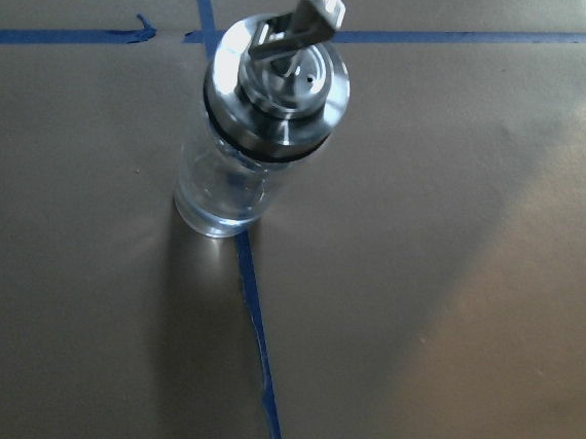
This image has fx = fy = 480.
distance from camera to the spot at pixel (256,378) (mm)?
310 mm
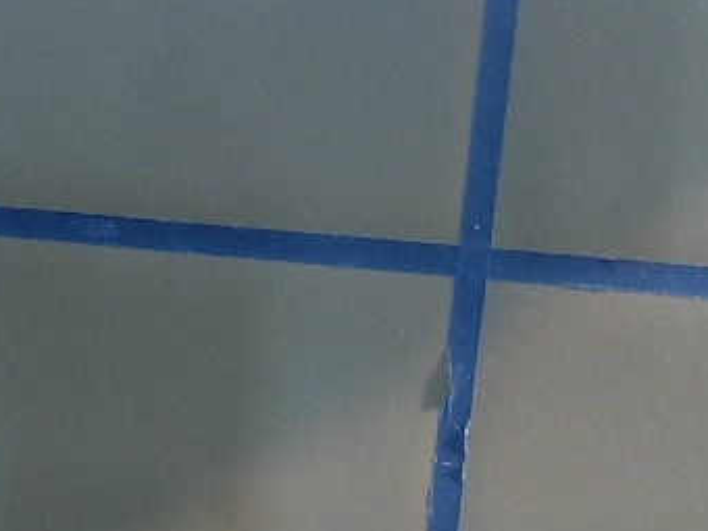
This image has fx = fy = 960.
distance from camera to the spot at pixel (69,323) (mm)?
312 mm
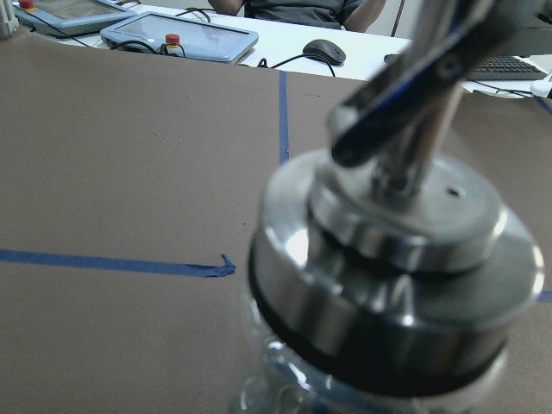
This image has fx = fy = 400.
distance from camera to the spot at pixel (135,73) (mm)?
517 mm
